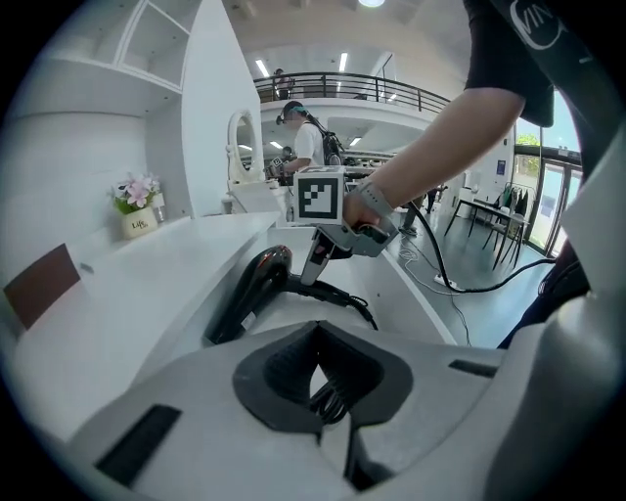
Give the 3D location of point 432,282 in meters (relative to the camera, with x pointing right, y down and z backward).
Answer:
(1.259, 0.349, -1.312)

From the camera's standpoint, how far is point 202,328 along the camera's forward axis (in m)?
0.171

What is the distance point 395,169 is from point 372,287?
224 millimetres

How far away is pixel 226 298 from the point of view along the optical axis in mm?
241

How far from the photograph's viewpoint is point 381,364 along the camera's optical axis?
0.053 metres

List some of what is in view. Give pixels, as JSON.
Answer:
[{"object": "cord", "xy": [331, 399]}]

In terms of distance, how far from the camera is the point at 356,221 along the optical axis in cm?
21.0

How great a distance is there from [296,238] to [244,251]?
263mm

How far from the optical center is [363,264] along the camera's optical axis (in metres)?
0.358

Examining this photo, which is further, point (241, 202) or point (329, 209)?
point (241, 202)

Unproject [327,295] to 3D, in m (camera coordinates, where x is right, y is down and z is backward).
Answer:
(0.023, 0.086, -0.272)

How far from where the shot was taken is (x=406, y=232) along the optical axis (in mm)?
2515

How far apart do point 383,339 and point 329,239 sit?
160mm

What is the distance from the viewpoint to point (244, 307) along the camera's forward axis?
21.1cm

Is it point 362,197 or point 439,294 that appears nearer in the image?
point 362,197

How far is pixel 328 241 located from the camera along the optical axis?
0.218 meters

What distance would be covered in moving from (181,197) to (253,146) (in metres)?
1.455
